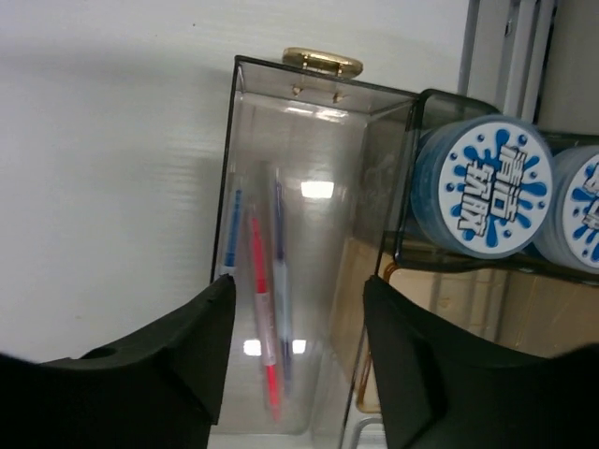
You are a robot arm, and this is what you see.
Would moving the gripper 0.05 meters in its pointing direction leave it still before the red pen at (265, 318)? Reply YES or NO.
NO
